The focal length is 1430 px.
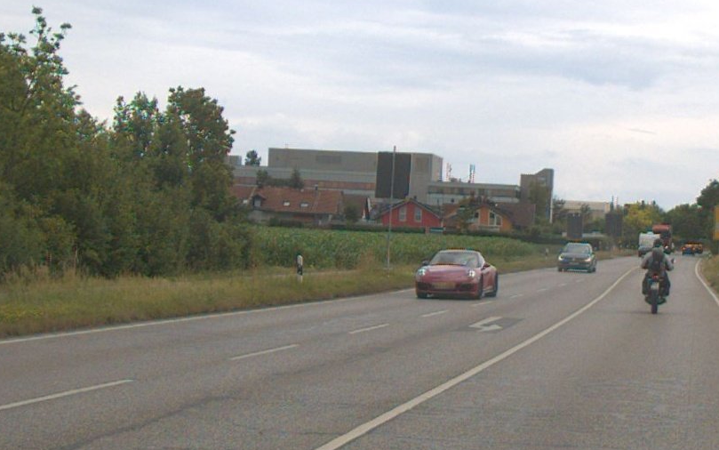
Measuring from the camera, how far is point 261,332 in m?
22.7

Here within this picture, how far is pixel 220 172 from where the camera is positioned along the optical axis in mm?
54432

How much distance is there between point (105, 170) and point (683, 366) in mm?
26991

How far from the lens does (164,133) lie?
5106 cm

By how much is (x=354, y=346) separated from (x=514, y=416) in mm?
7961

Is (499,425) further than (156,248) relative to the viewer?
No

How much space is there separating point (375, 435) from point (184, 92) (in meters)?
45.5

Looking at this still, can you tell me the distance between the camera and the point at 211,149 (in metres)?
55.8

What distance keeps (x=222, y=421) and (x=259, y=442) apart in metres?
1.21

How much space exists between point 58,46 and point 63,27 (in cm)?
57

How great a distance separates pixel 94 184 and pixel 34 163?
2.30 metres

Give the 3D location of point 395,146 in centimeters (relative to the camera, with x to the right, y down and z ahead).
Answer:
(129, -267, 5099)

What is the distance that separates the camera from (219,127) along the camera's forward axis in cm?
5579

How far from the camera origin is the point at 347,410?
12.6 meters

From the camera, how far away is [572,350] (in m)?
20.7

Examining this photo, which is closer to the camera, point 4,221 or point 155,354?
point 155,354

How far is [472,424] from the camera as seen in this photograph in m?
12.1

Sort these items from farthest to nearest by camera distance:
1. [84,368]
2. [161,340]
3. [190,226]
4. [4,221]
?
[190,226] > [4,221] > [161,340] > [84,368]

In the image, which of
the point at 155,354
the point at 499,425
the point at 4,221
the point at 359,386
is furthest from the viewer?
the point at 4,221

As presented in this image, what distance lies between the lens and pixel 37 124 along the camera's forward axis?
41410 mm

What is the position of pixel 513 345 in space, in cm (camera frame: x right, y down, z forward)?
(227, 170, 2119)

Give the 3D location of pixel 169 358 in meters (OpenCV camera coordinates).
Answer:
(-2.30, 1.54, 17.50)

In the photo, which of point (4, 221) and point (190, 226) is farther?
point (190, 226)
